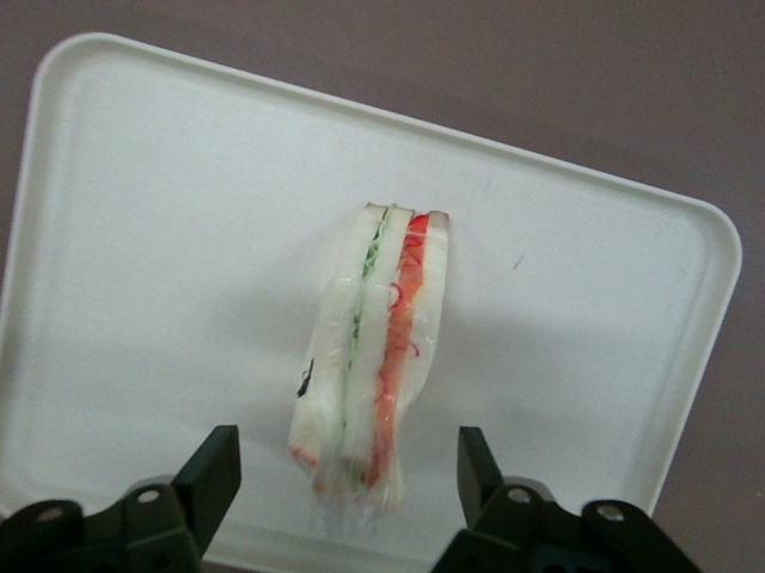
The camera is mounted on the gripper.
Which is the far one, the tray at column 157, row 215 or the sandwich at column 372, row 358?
The tray
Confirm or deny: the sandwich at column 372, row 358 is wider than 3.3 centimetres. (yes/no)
Yes
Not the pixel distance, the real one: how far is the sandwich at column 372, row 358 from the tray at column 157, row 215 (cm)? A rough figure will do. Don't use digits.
Fourteen centimetres
